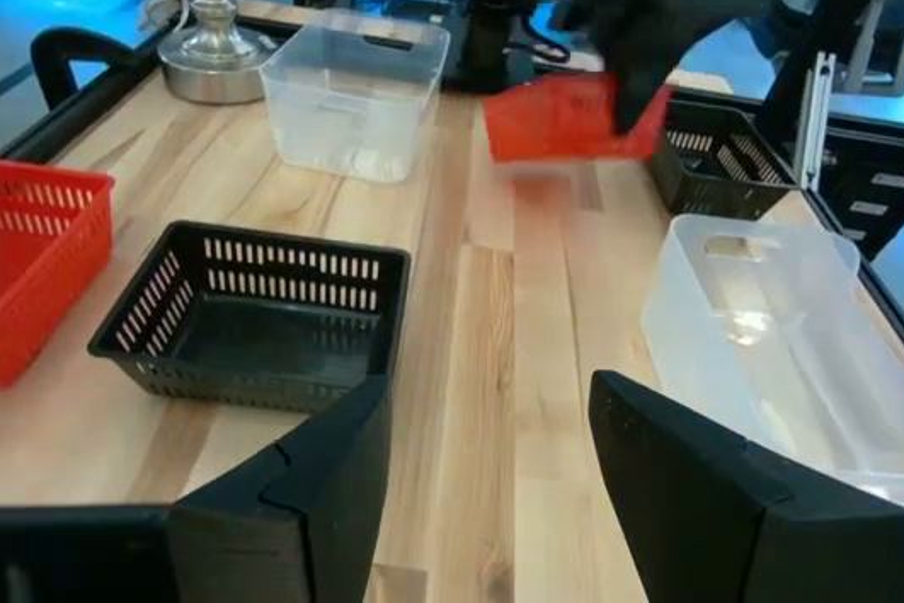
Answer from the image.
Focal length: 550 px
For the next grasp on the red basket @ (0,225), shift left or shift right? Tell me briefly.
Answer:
Left, I think.
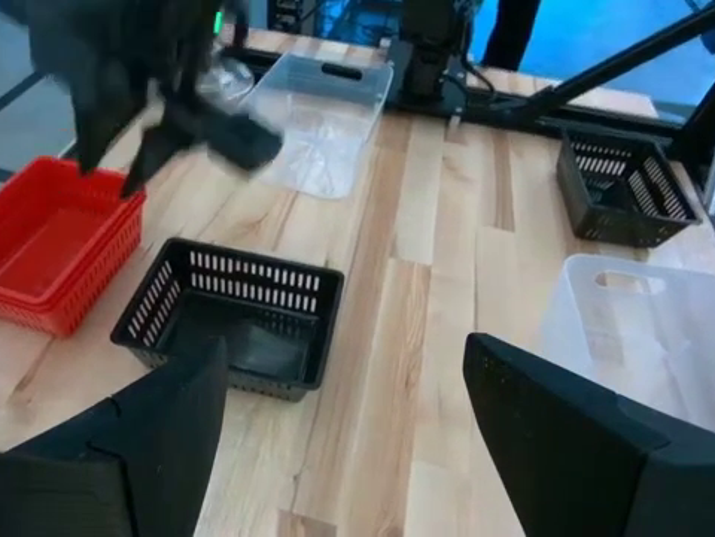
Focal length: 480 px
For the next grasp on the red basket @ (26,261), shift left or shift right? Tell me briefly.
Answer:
Left, I think.
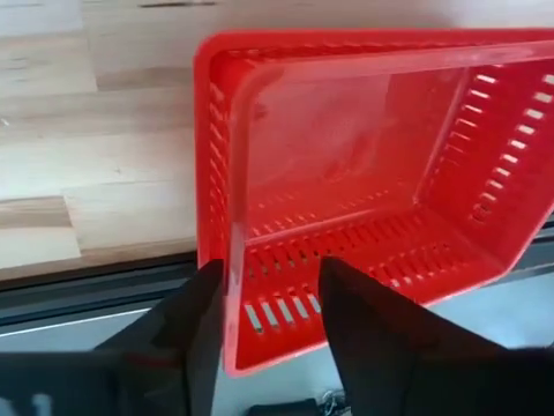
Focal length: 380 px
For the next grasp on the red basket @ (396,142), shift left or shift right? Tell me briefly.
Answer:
Right, I think.
